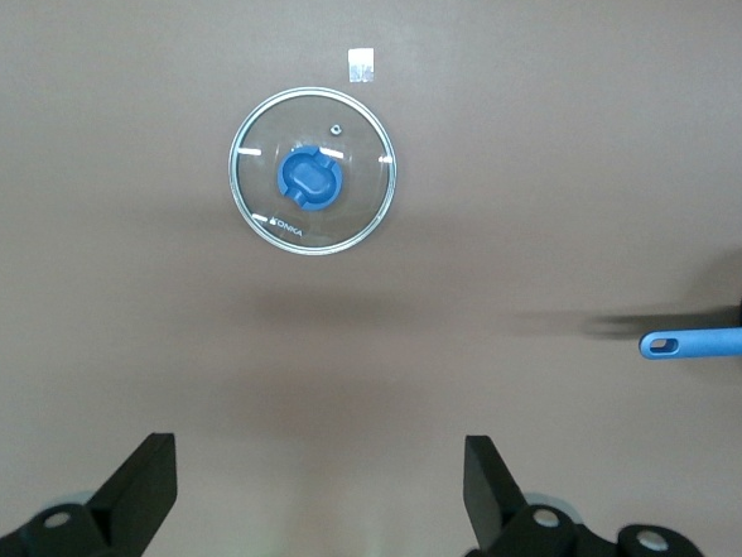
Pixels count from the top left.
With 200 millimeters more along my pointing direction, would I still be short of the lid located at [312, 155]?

Yes.

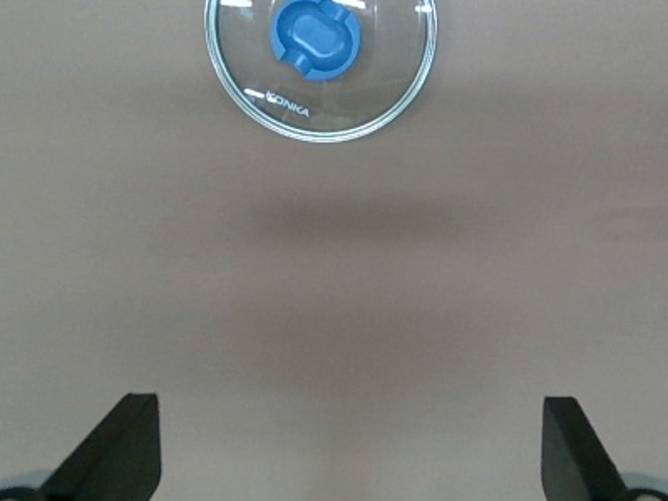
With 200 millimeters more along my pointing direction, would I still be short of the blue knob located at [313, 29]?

Yes.

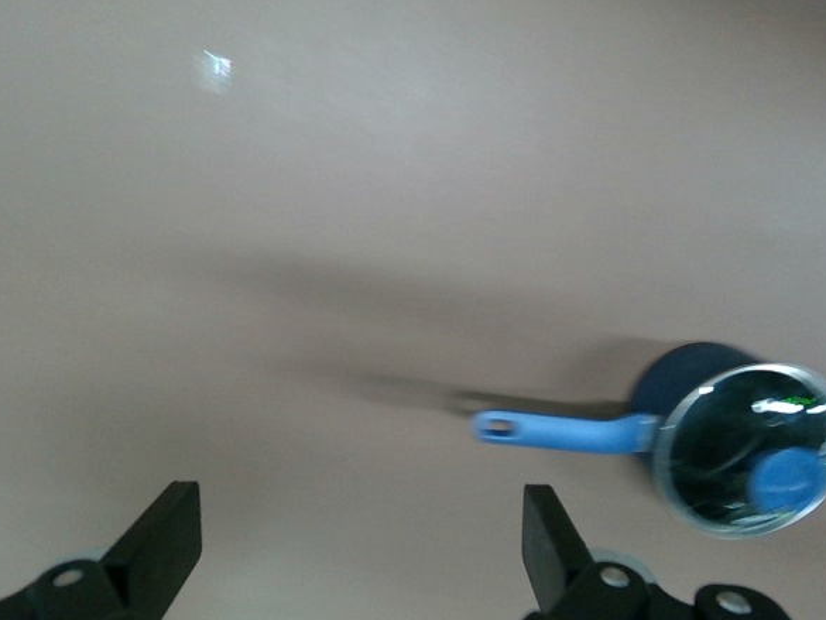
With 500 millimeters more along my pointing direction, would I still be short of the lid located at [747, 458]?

No.

